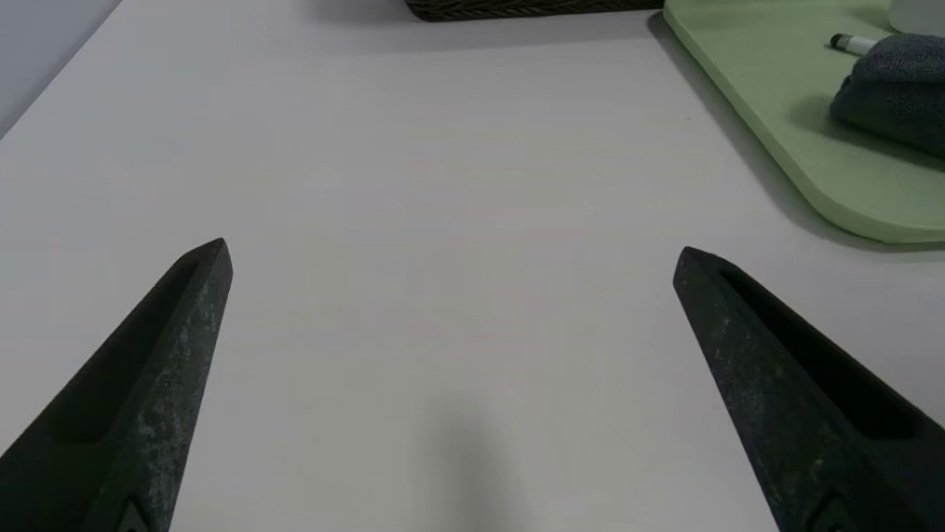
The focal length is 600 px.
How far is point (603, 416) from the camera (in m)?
0.201
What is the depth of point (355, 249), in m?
0.269
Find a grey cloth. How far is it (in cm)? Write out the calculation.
Location: (922, 88)
Endpoints: (915, 147), (929, 37)
Apparent size = sqrt((929 - 915)^2 + (147 - 37)^2) = 111 px
True size: about 5.0 cm
Distance = focal length * true size / apparent size = 600 * 5.0 / 111 = 27.0 cm
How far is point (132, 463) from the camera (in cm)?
7.6
